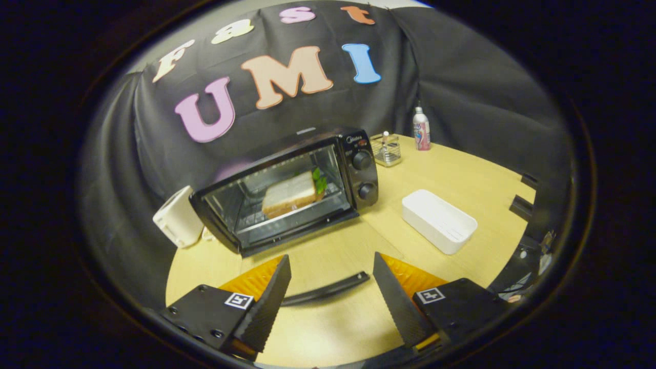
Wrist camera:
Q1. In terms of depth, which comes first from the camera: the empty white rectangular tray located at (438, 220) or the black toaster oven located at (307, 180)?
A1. Should be the empty white rectangular tray.

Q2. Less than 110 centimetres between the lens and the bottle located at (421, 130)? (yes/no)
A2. Yes.

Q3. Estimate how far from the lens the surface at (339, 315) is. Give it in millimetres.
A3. I'd say 168 millimetres.

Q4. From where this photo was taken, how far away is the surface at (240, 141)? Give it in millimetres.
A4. Depth: 620 millimetres.

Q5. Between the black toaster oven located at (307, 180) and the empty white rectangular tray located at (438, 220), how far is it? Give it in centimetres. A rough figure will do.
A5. I'd say 26 centimetres.

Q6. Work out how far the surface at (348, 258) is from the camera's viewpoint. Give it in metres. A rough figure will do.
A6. Close to 0.27 metres.

